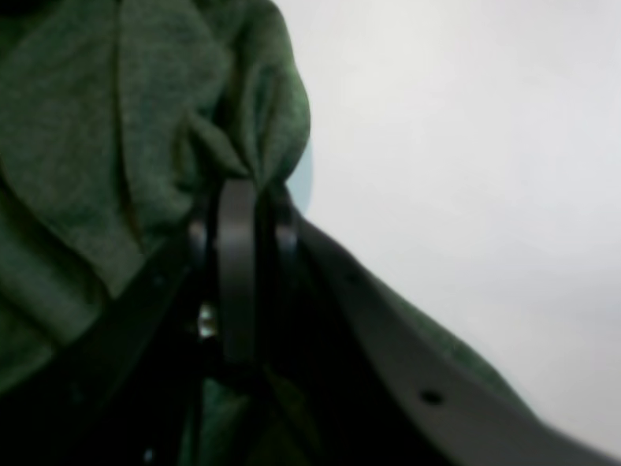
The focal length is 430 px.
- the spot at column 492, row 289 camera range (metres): 0.119
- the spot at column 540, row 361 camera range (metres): 0.116
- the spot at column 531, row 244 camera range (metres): 0.119
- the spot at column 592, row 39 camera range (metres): 0.125
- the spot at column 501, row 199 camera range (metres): 0.121
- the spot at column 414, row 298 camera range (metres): 0.119
